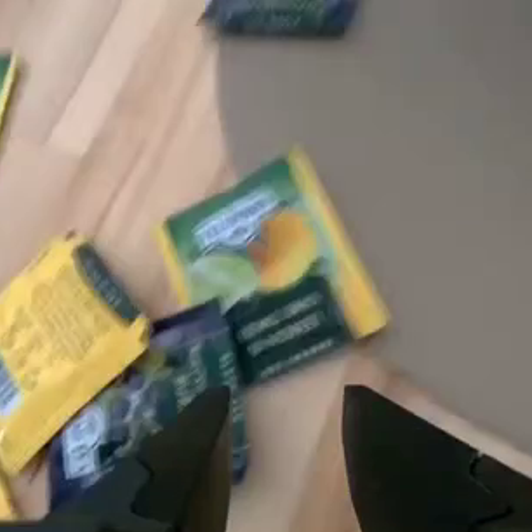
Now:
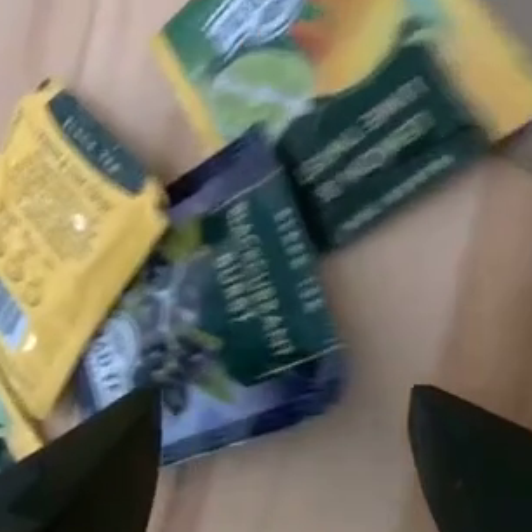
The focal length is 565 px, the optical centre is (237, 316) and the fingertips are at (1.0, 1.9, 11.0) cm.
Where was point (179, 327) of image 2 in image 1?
[141, 420]
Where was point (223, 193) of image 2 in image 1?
[187, 336]
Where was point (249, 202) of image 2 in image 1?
[204, 345]
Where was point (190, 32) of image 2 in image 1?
[184, 227]
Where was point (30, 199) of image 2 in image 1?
[44, 311]
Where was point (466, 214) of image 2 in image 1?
[336, 378]
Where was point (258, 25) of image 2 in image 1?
[229, 236]
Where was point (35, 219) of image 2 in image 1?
[45, 326]
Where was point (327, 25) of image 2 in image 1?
[270, 250]
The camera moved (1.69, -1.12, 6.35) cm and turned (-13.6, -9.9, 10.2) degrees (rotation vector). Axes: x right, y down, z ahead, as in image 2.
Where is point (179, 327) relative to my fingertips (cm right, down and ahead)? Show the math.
Same point in image 1: (141, 420)
Lens distortion: small
Corrected for the turn = (141, 420) rotated by (13.6, 9.9, -10.2) degrees = (248, 291)
Disparity in x = 248 - 179 = 69 px
Pixels from centre = 248 - 237 = 11 px
Depth = (focal length * move right - pixels from centre * move ahead) / disparity = (565 * 1.69 - 11 * 6.35) / 69 = (954.85 - 69.85) / 69 = 885 / 69 = 12.8 cm
Right of the camera = (x - centre x) * depth / focal length = (179 - 237) * 12.8 / 565 = -1.3 cm
Down from the camera = (y - centre y) * depth / focal length = (327 - 316) * 12.8 / 565 = 0.2 cm
Offset = (right, down, depth) - fingertips = (-1.3, 0.2, 12.8) - (1.0, 1.9, 11.0) = (-2.3, -1.7, 1.8) cm
Would the fingertips close on that exact spot? no
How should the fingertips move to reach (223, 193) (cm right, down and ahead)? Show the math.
Same point in image 1: (187, 336)
Lens distortion: small
Corrected for the turn = (187, 336) rotated by (13.6, 9.9, -10.2) degrees = (277, 201)
Disparity in x = 277 - 223 = 54 px
Pixels from centre = 277 - 237 = 40 px
Depth = (focal length * move right - pixels from centre * move ahead) / disparity = (565 * 1.69 - 40 * 6.35) / 54 = (954.85 - 254) / 54 = 700.85 / 54 = 13.0 cm
Right of the camera = (x - centre x) * depth / focal length = (223 - 237) * 13.0 / 565 = -0.3 cm
Down from the camera = (y - centre y) * depth / focal length = (193 - 316) * 13.0 / 565 = -2.8 cm
Offset = (right, down, depth) - fingertips = (-0.3, -2.8, 13.0) - (1.0, 1.9, 11.0) = (-1.3, -4.7, 2.0) cm
Would the fingertips close on that exact spot? no
